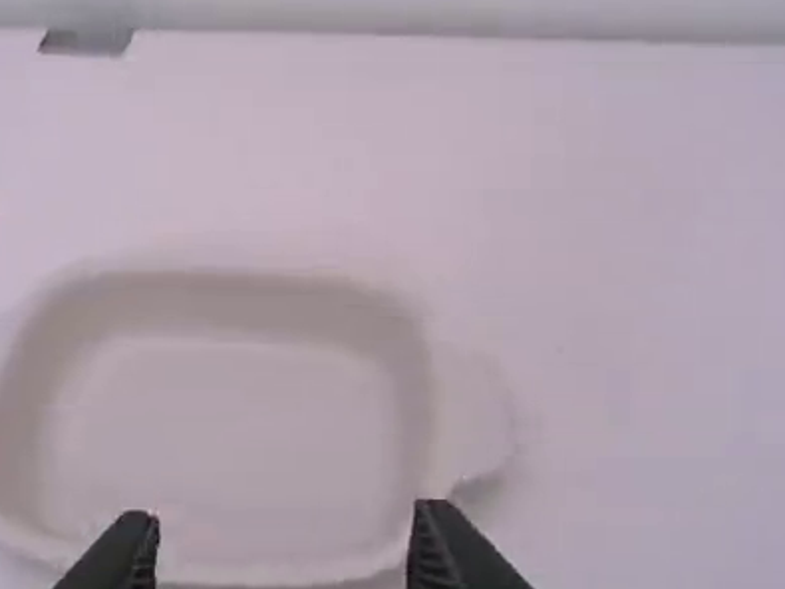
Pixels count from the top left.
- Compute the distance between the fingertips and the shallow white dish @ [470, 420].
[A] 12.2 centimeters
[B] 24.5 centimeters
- B
